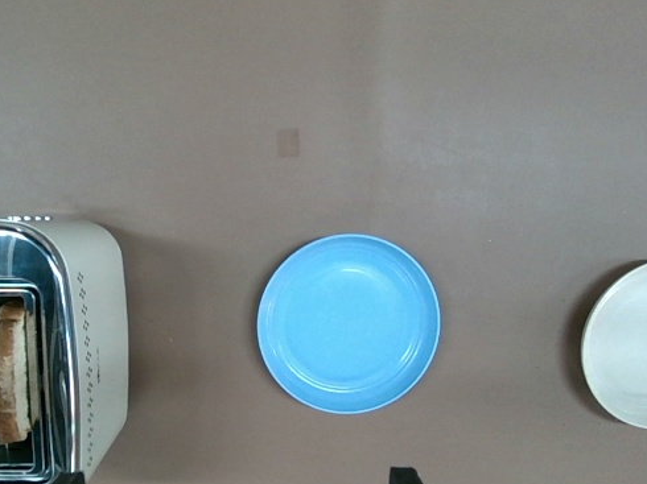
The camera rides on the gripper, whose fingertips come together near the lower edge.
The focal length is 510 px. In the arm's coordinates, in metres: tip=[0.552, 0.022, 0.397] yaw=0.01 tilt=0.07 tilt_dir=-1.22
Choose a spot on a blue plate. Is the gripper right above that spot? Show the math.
Blue plate: at (350, 307)
Where the gripper would land: (255, 287)
Gap right in the picture ~ 0.104 m
Gap up in the picture ~ -0.024 m
Picture right, in the arm's axes = (cos(yaw), sin(yaw)) = (cos(0.01), sin(0.01)) = (1.000, 0.010)
Picture up, in the arm's axes = (-sin(yaw), cos(yaw)) = (-0.010, 1.000)
Move = gap right * picture right + gap up * picture up = 0.104 * (1.000, 0.010) + (-0.024) * (-0.010, 1.000) = (0.104, -0.023) m
Target = tip + move = (0.552, 0.022) + (0.104, -0.023) = (0.656, -0.001) m
Distance to move = sqrt(0.104**2 + (-0.023)**2) = 0.107 m
Lined up (within 0.02 m)? 0.107 >= 0.02, so no
